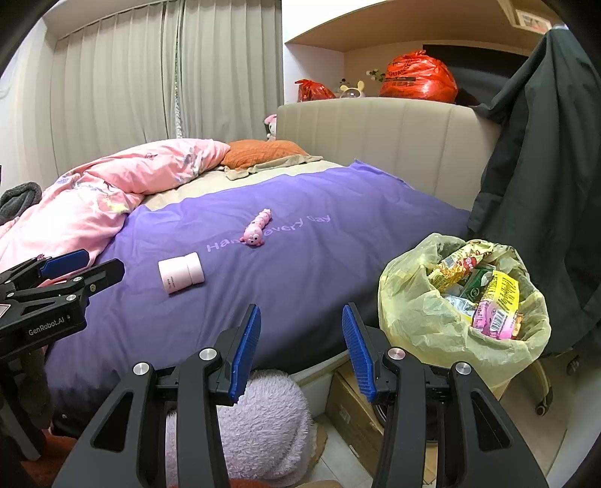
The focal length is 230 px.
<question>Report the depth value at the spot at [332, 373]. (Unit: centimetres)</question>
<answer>41.7 centimetres.</answer>
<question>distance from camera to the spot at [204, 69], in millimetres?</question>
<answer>1533 millimetres.</answer>
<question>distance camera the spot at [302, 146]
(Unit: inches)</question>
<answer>50.8 inches.</answer>
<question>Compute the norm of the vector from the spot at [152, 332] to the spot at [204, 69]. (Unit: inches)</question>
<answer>92.1 inches.</answer>
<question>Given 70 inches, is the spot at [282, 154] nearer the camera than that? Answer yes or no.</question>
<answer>Yes.</answer>
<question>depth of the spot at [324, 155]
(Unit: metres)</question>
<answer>1.138 metres.</answer>
